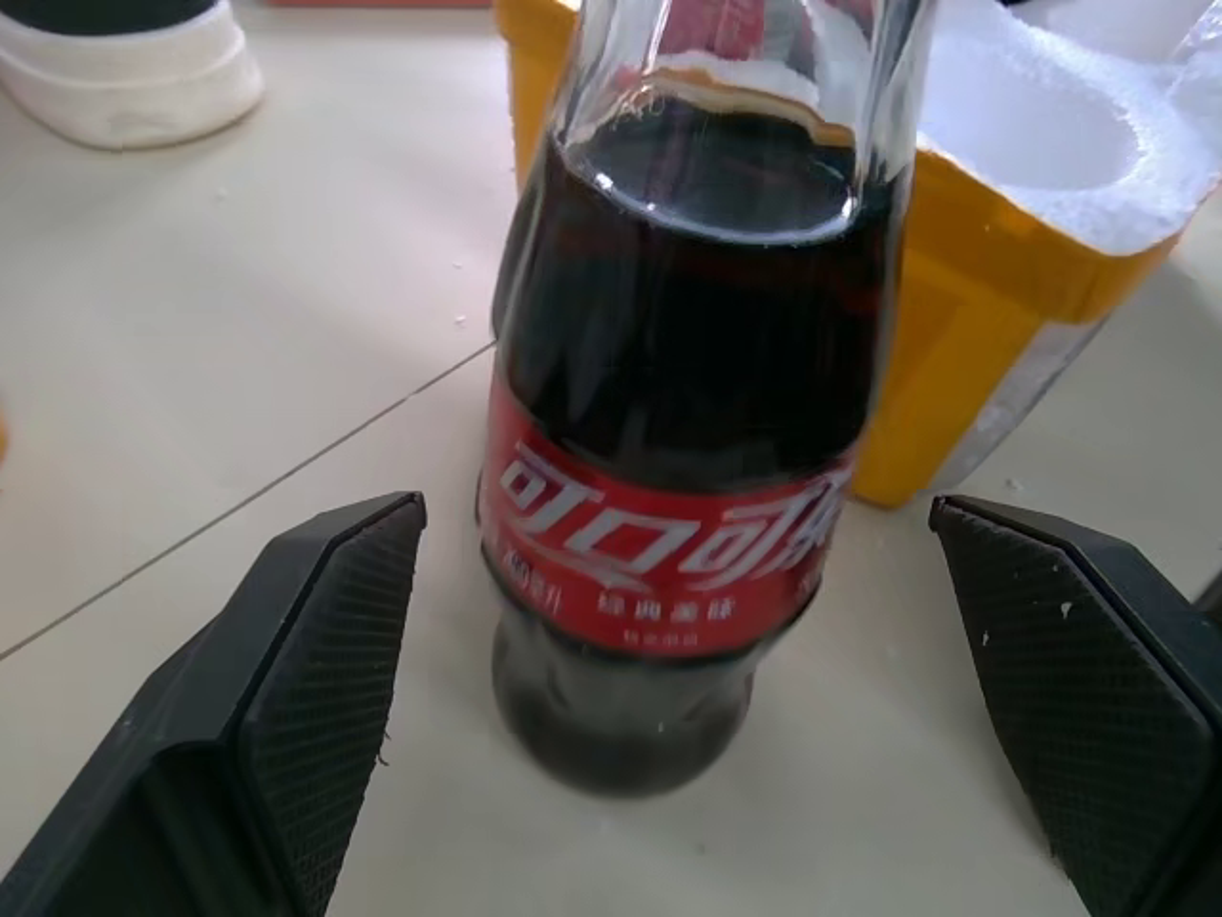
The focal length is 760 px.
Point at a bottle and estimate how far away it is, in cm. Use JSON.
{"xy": [701, 262], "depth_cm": 8.0}
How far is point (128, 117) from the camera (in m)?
0.28
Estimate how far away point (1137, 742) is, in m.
0.06
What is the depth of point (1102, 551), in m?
0.07
